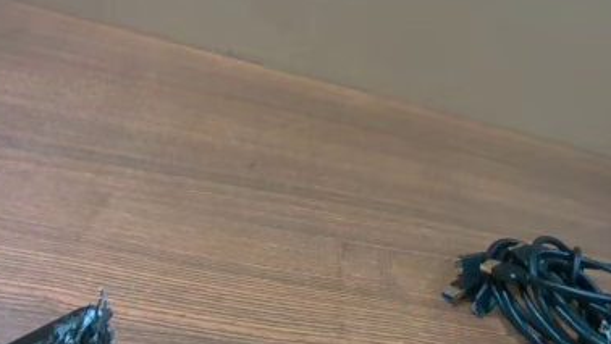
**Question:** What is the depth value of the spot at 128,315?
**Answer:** approx. 29.4 centimeters

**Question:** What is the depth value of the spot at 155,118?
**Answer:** approx. 46.1 centimeters

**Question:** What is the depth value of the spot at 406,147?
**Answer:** approx. 53.2 centimeters

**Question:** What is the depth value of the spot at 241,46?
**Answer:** approx. 60.4 centimeters

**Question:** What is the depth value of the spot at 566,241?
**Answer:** approx. 46.2 centimeters

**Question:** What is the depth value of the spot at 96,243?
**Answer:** approx. 33.1 centimeters

